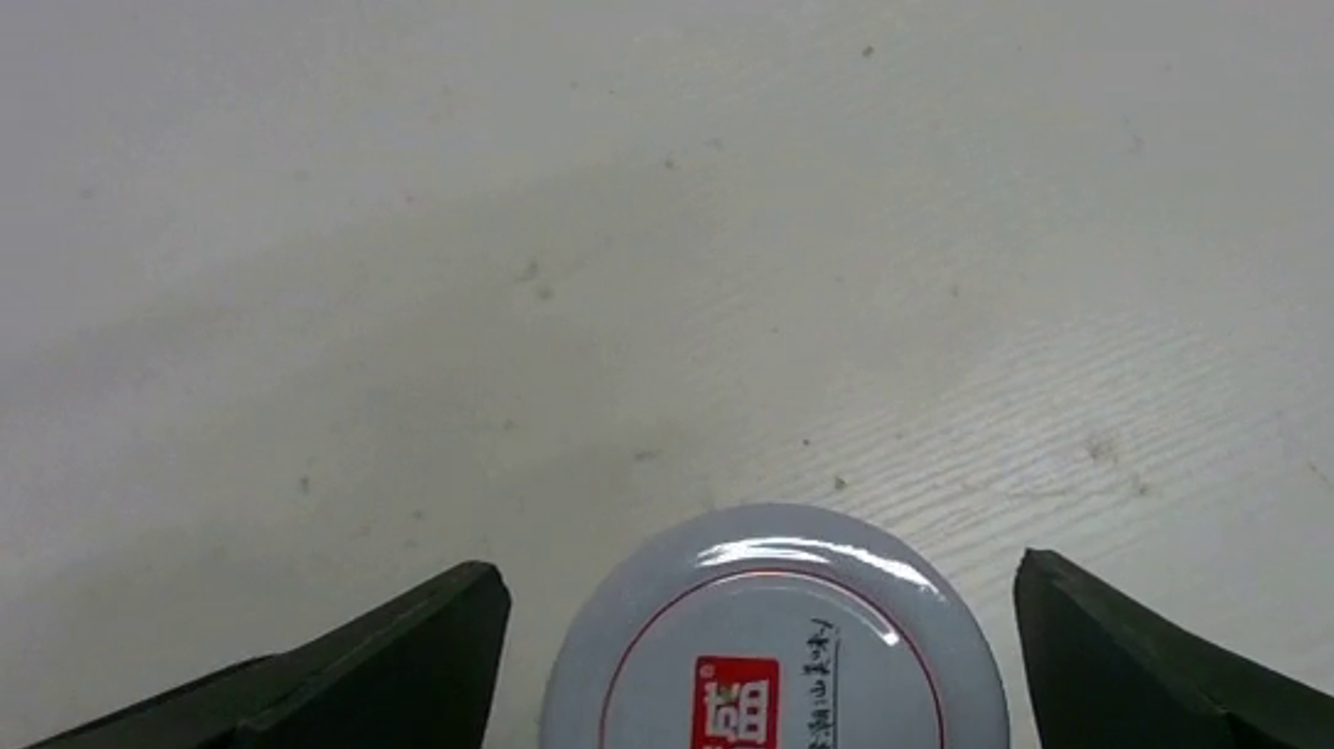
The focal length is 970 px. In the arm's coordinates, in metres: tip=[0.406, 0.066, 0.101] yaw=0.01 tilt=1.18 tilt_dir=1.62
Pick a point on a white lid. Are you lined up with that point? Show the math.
White lid: at (777, 728)
Spot straight below the gripper: (758, 578)
Gap right in the picture ≈ 0.005 m
Gap up in the picture ≈ -0.023 m
Picture right, in the arm's axes = (cos(yaw), sin(yaw)) = (cos(0.01), sin(0.01)) = (1.000, 0.010)
Picture up, in the arm's axes = (-sin(yaw), cos(yaw)) = (-0.010, 1.000)
Move = gap right × picture right + gap up × picture up = 0.005 × (1.000, 0.010) + (-0.023) × (-0.010, 1.000) = (0.005, -0.023) m
Goal = tip + move = (0.406, 0.066) + (0.005, -0.023) = (0.411, 0.043) m
Distance to move = √(0.005² + (-0.023)²) = 0.024 m
Lined up (within 0.02 m)? 0.024 ≥ 0.02, so no
